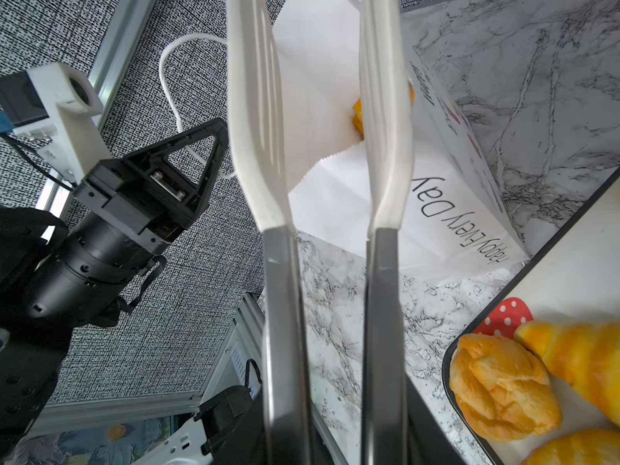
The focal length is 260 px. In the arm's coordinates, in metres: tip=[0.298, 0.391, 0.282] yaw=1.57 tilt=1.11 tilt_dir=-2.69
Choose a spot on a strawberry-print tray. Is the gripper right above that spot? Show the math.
Strawberry-print tray: at (584, 264)
Spot straight below the gripper: (505, 375)
Error right in the picture ~ 0.082 m
Error up in the picture ~ 0.091 m
Picture right, in the arm's axes = (cos(yaw), sin(yaw)) = (cos(1.57), sin(1.57)) = (0.001, 1.000)
Picture up, in the arm's axes = (-sin(yaw), cos(yaw)) = (-1.000, 0.001)
Move = error right * picture right + error up * picture up = 0.082 * (0.001, 1.000) + 0.091 * (-1.000, 0.001) = (-0.091, 0.082) m
New position = tip + move = (0.298, 0.391) + (-0.091, 0.082) = (0.207, 0.473) m
Length of the move = sqrt((-0.091)**2 + 0.082**2) = 0.122 m
Lined up (within 0.02 m)? 0.122 >= 0.02, so no
